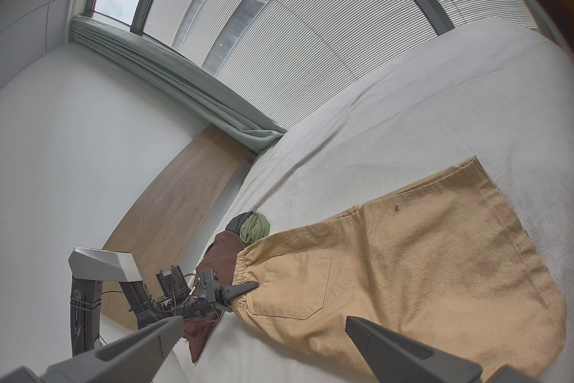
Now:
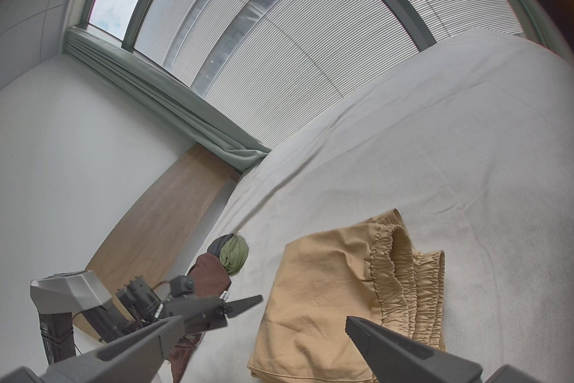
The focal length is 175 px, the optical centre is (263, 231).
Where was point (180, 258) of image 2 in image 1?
[197, 238]
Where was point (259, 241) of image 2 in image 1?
[280, 217]
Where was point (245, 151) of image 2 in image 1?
[261, 132]
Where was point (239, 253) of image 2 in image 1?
[261, 229]
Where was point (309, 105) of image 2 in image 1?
[326, 84]
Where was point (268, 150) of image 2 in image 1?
[284, 131]
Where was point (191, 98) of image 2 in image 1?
[204, 78]
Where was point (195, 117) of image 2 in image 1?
[209, 98]
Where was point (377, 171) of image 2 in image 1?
[404, 147]
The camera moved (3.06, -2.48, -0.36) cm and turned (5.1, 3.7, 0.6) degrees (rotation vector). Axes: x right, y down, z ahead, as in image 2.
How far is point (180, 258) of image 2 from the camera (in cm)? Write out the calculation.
In image 1: (197, 238)
Lens distortion: too large to triangulate
Depth by eye ≈ 96.4 cm
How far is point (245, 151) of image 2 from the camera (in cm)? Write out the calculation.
In image 1: (261, 132)
Lens distortion: too large to triangulate
Depth by eye ≈ 121.8 cm
